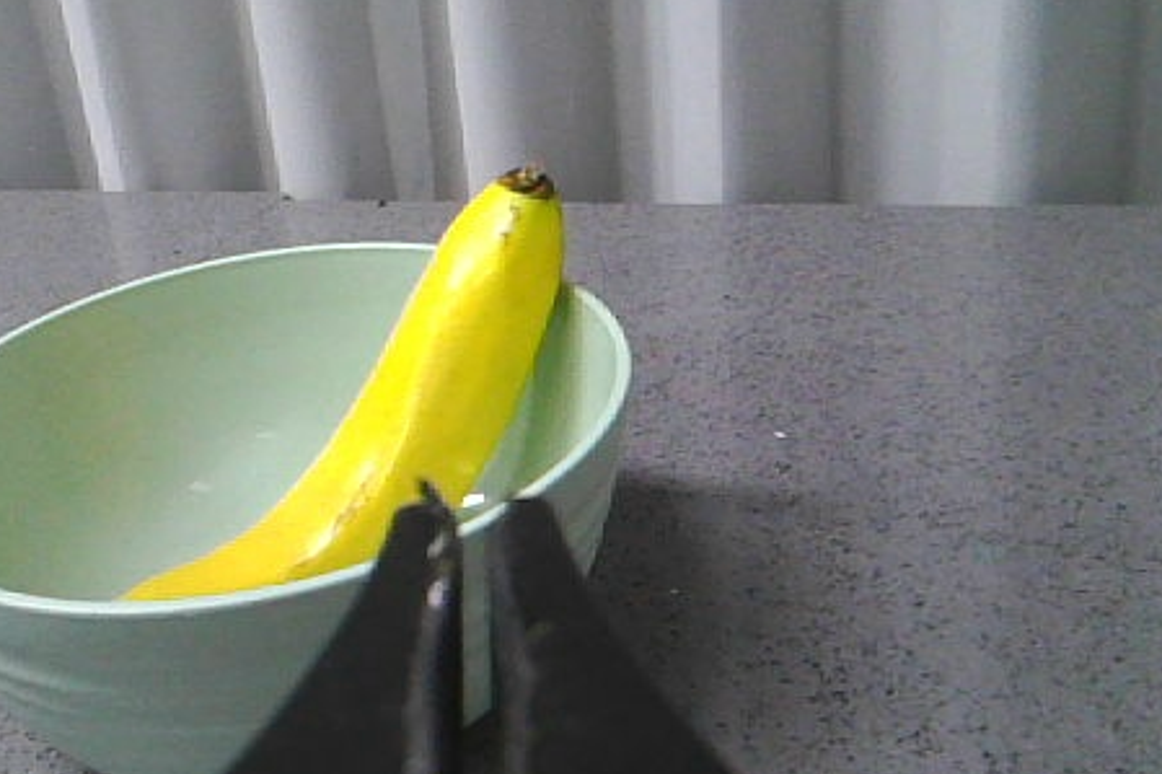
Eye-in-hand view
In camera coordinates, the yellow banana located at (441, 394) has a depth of 0.361 m.
